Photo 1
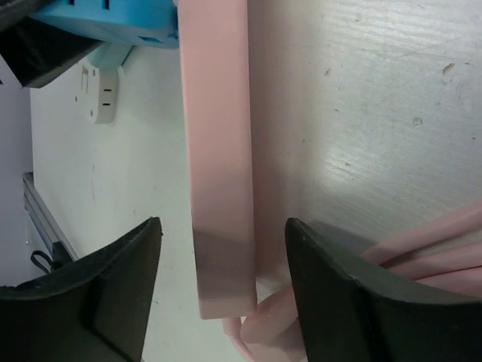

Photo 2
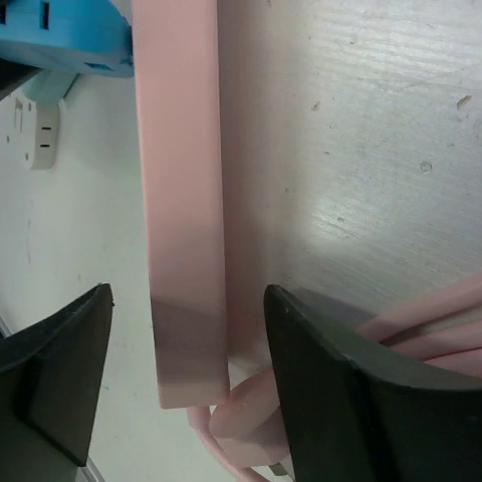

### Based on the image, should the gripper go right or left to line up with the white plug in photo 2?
left

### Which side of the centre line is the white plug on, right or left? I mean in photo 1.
left

